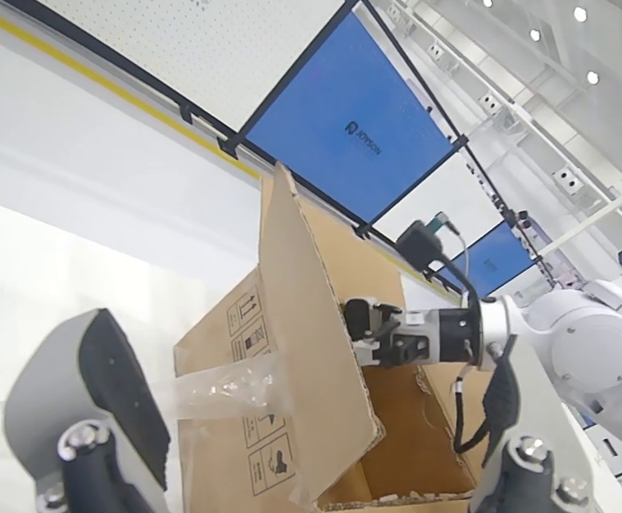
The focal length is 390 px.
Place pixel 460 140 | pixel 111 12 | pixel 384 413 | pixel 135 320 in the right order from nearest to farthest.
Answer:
pixel 135 320 → pixel 384 413 → pixel 111 12 → pixel 460 140

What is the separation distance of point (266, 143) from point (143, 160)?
0.935 meters

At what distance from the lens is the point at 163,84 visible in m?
2.212

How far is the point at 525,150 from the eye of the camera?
6.122 m

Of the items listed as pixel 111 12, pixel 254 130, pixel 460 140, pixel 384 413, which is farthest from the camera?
pixel 460 140

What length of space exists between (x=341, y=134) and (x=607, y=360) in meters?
2.572

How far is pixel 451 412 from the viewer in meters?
0.494

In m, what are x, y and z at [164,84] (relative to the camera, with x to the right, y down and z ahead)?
(-0.782, -0.910, 2.212)

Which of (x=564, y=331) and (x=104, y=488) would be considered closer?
(x=104, y=488)

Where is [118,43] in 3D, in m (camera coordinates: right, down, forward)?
(-0.941, -1.037, 2.030)

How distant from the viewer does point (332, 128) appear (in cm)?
267.9

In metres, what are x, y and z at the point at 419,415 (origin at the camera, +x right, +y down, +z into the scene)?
(0.151, 0.217, 0.511)

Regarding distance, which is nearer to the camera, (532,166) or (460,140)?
(460,140)

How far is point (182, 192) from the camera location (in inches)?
75.42

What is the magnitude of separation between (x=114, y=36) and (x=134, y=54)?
113 millimetres

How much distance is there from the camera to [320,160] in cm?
281.4

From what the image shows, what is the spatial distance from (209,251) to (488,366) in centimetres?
154.2

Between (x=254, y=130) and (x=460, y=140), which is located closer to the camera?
(x=254, y=130)

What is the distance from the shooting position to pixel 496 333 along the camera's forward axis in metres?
0.350

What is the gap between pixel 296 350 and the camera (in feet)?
0.948

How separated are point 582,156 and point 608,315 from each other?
22.499 feet

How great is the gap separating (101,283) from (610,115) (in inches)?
280.33

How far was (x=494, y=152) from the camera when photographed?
6.262m
